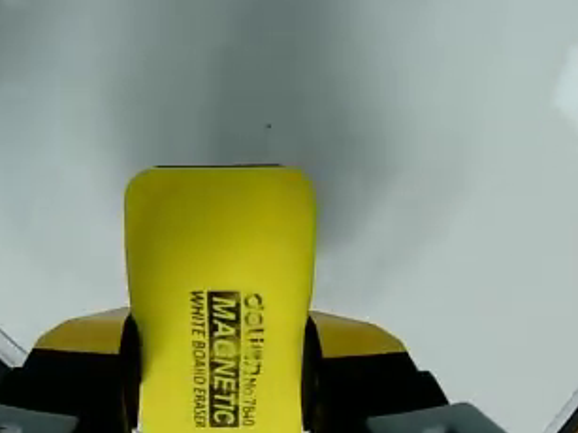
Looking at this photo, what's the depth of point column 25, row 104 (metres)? That's 0.143 metres.
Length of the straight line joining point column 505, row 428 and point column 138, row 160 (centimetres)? Straight line: 25.7 centimetres.
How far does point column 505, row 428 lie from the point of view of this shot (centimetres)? About 19.5 centimetres.
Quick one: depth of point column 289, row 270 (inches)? 3.7 inches.
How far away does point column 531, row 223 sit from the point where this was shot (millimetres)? Roughly 173 millimetres.
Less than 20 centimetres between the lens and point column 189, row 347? Yes.
